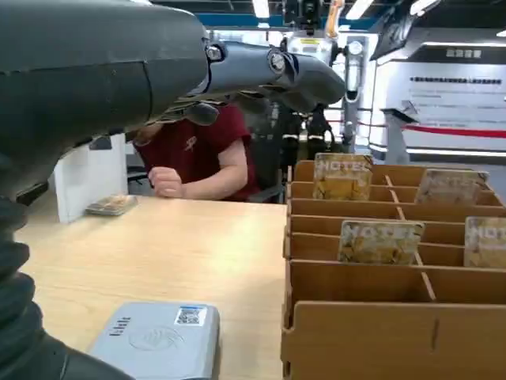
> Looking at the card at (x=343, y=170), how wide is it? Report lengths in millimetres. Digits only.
53
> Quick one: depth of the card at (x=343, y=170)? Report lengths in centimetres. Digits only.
31.6
